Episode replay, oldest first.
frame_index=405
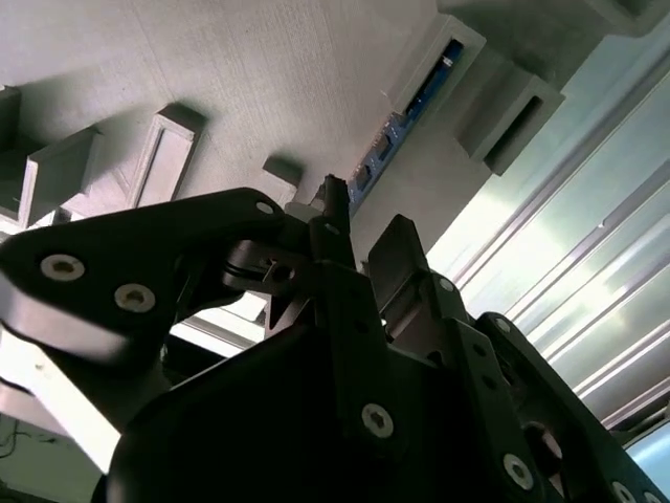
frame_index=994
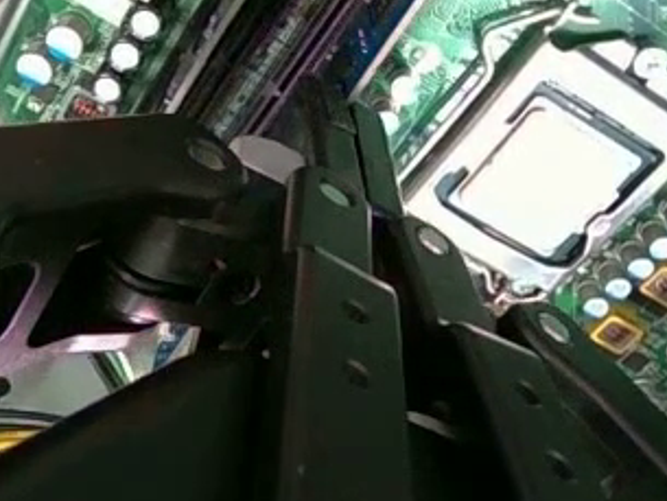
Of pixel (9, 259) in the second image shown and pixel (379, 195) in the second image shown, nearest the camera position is pixel (9, 259) in the second image shown.
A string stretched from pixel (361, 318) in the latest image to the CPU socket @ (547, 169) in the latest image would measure 11.5 cm.
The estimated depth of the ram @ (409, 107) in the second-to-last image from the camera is 15.0 cm.
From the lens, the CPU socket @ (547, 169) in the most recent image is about 20.0 cm away.
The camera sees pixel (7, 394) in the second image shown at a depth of 26.5 cm.
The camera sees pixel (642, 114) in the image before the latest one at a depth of 17.3 cm.
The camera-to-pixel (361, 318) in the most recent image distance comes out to 9.8 cm.
